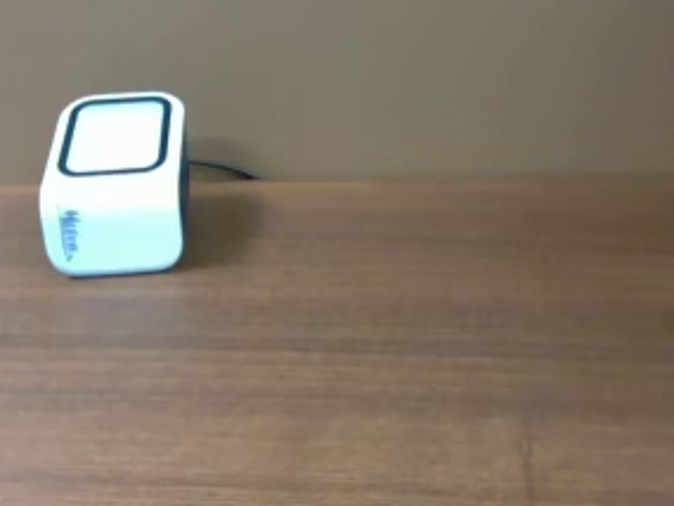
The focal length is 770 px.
- Point [178, 102] is it farther from camera than point [202, 422]? Write 1 for yes and 0 for no.
- 1
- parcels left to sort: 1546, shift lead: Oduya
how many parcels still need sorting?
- There are 1546 parcels left to sort.
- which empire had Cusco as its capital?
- The Inca Empire
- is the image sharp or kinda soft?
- It's soft and slightly blurry, with little fine detail.
- The scanner near [117, 187] from point [86, 266], distance?
- 57 millimetres
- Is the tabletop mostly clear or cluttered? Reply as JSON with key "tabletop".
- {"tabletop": "mostly clear"}
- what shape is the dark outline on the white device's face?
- It's a roughly square outline with rounded corners.
- which is deeper the scanner near [117, 187] or point [36, 403]
- the scanner near [117, 187]
